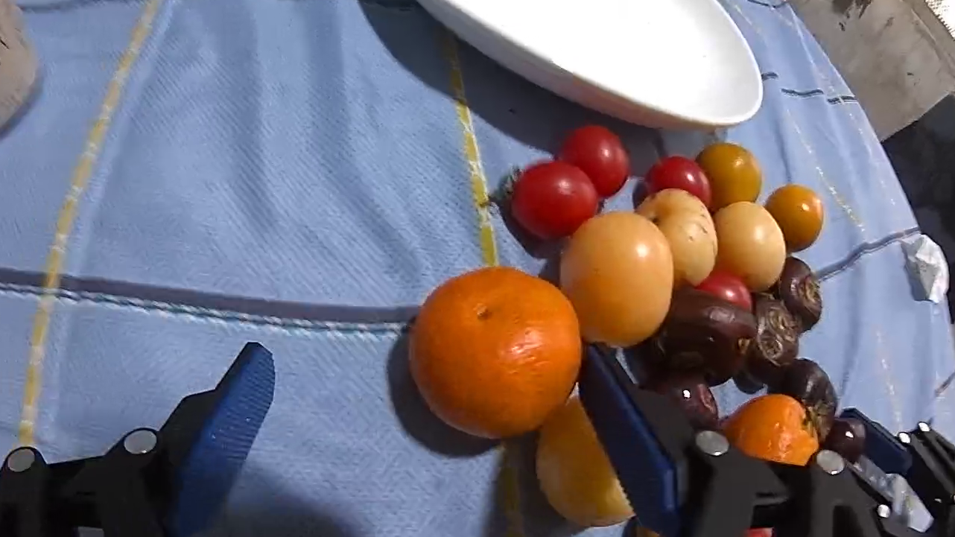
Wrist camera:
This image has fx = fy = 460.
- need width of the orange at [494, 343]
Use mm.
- ~45 mm
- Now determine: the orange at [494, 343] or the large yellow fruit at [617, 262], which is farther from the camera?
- the large yellow fruit
